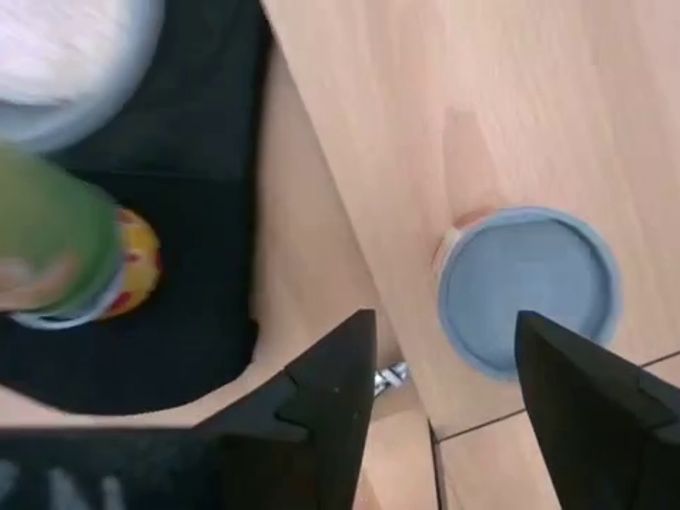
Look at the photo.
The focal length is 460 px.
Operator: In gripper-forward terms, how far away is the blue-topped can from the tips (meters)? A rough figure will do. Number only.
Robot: 0.05
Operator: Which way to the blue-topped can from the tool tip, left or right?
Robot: right
